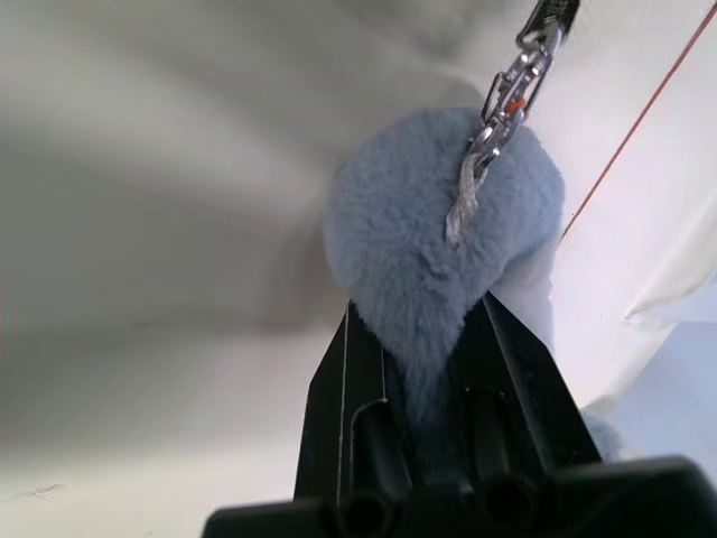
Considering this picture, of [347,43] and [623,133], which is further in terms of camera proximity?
[623,133]

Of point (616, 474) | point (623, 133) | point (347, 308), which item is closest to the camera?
point (616, 474)

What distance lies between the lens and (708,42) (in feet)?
0.58

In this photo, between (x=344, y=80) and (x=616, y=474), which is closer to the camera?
(x=616, y=474)

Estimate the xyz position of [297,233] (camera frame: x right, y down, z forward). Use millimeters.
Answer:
(-12, -7, 93)

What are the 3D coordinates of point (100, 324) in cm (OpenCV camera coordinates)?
(-4.8, 1.1, 8.4)

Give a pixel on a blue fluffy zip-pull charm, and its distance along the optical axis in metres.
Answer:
[443, 246], 0.069 metres

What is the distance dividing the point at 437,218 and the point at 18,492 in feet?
0.35

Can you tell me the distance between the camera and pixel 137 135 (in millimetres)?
70

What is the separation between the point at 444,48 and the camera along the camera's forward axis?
8.8 centimetres

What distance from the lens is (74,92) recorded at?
0.06m

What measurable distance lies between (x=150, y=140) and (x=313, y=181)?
0.03 m

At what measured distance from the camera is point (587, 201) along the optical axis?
0.640 feet

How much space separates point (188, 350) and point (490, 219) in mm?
70

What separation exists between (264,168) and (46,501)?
0.10 m

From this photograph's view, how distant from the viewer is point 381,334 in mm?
67

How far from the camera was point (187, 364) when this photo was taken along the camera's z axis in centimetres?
10.0

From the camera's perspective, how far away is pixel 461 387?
62 mm
